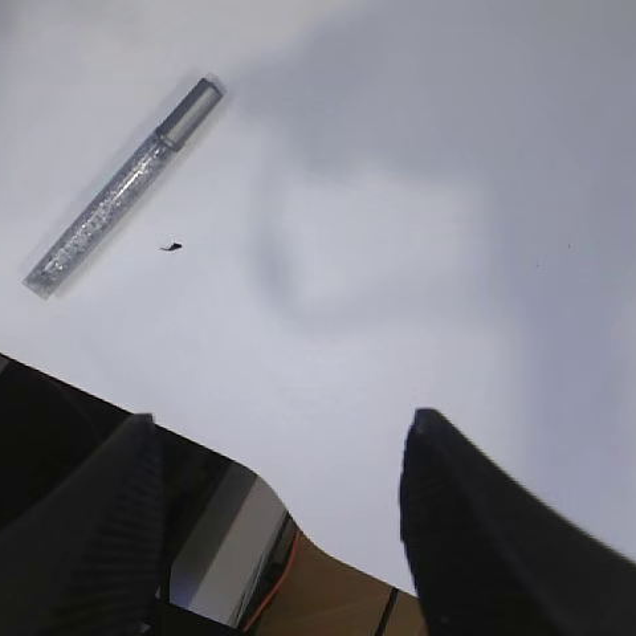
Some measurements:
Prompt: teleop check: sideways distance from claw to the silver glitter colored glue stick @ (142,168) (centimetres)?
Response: It comes to 5.8 centimeters left.

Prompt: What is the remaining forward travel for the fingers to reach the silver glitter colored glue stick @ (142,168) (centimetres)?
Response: 19.3 centimeters along the approach axis.

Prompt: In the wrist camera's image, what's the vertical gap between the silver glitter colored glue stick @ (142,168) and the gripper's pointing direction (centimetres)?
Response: 0.3 centimeters up.

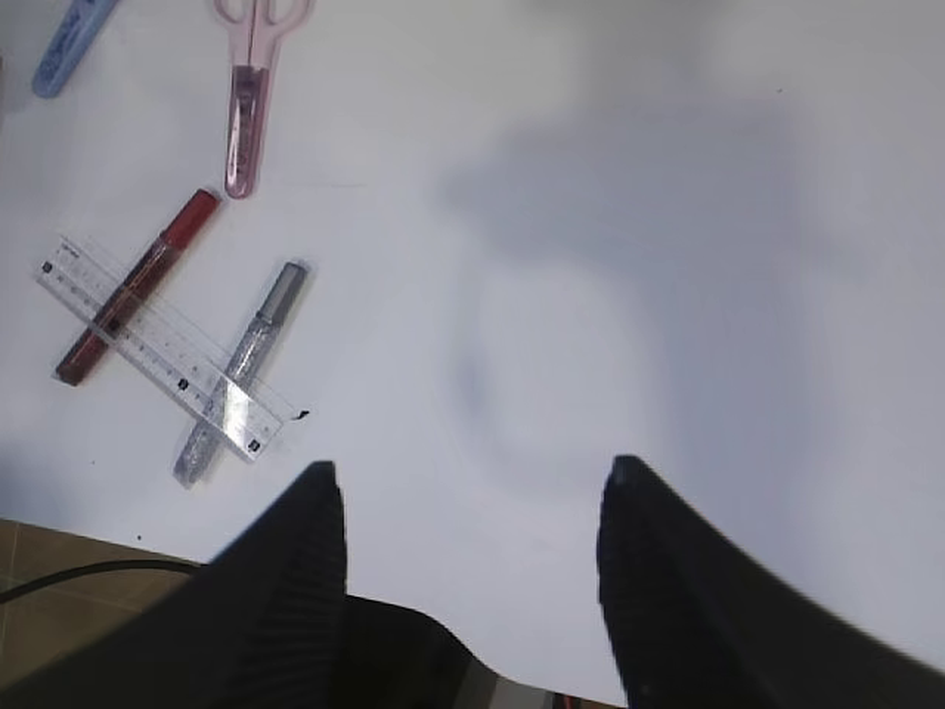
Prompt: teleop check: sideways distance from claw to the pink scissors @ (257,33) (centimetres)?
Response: It comes to 10.4 centimeters left.

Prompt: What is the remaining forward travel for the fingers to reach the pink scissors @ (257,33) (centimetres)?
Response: 31.6 centimeters along the approach axis.

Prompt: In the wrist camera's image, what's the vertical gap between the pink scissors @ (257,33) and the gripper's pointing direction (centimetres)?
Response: 5.5 centimeters up.

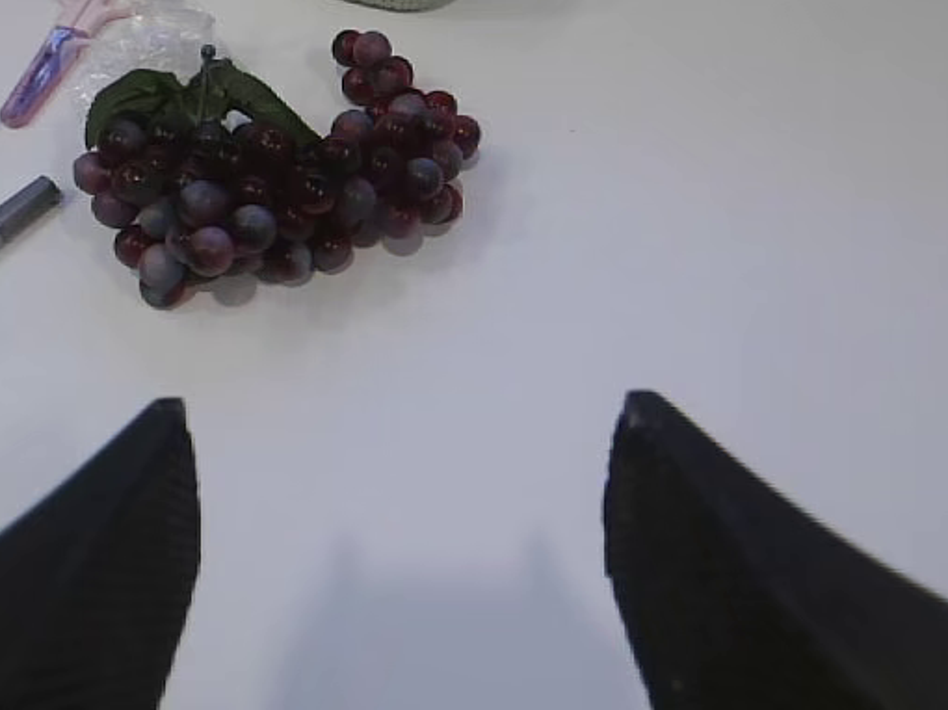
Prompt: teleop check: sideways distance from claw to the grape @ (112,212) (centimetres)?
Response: It comes to 11.1 centimeters left.

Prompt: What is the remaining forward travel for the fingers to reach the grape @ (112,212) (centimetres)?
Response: 24.2 centimeters along the approach axis.

